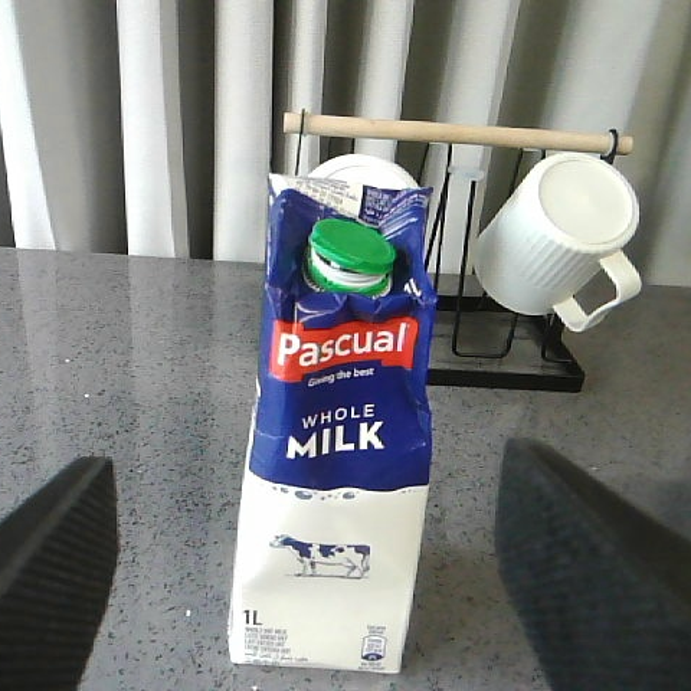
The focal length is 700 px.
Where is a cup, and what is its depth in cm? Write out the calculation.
Location: (565, 223)
Opposite edges: (521, 311), (625, 179)
Size in pixels = sqrt((625 - 521)^2 + (311 - 179)^2) = 168 px
True size ≈ 11.3 cm
Depth = focal length * true size / size in pixels = 700 * 11.3 / 168 = 47.1 cm
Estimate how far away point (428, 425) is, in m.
0.253
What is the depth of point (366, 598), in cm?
28.5
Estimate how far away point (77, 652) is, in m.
0.091
